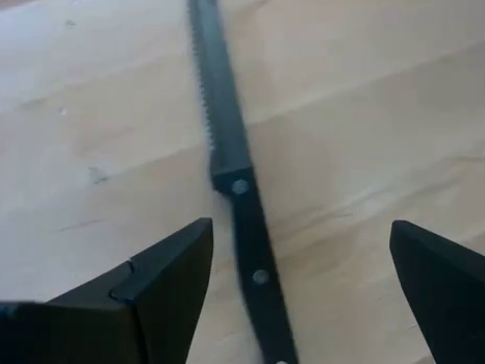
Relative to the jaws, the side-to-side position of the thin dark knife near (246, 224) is 2.1 centimeters left.
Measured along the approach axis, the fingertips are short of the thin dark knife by 3.8 centimeters.
